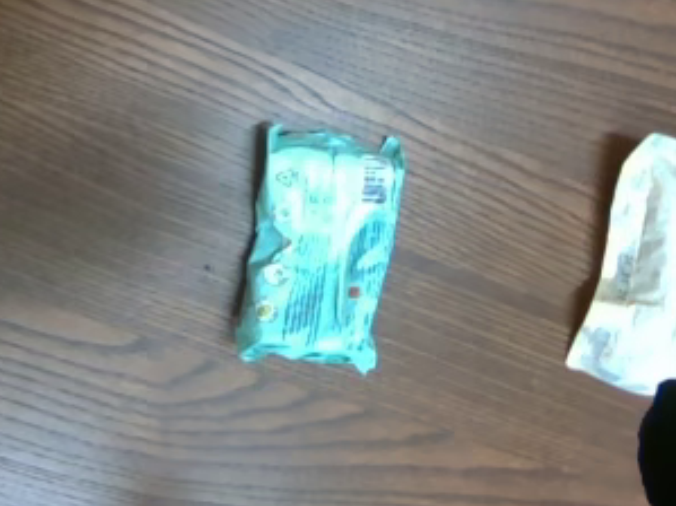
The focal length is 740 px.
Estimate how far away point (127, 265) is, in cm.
38.0
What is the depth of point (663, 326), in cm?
41.5
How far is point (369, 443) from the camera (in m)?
0.412
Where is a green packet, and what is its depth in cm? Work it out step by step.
Position in the image: (328, 199)
Edge pixels: (304, 359), (338, 134)
Apparent size = sqrt((338 - 304)**2 + (359 - 134)**2) = 228 px
Physical size ~ 11.6 cm
Distance from the camera = focal length * physical size / apparent size = 740 * 11.6 / 228 = 37.6 cm
